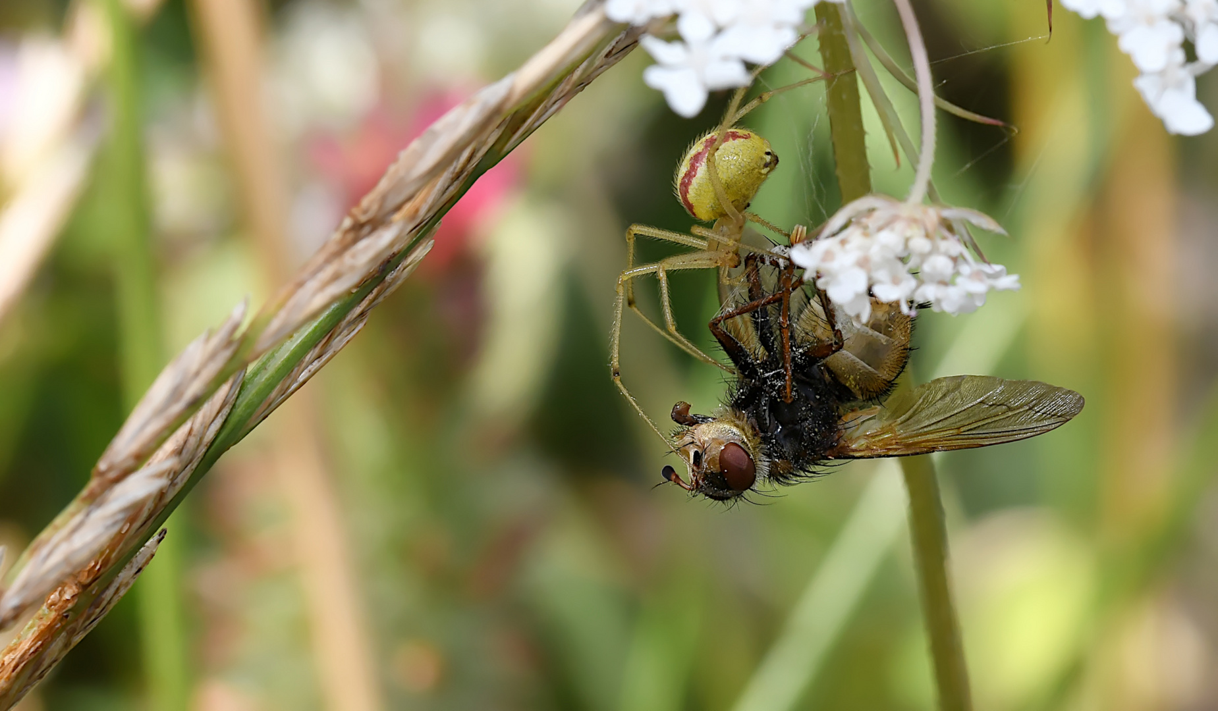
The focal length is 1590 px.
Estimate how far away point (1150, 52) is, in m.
0.046
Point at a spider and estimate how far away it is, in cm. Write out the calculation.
Pixel: (719, 243)
Opposite edges: (624, 394), (806, 64)
Apparent size = √((806 − 624)² + (394 − 64)²) = 377 px
Physical size ≈ 1.4 cm
Depth = focal length × physical size / apparent size = 1590 × 1.4 / 377 = 5.9 cm
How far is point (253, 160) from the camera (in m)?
0.079
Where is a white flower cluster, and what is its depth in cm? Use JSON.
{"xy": [900, 258], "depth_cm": 5.0}
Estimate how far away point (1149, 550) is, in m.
0.085
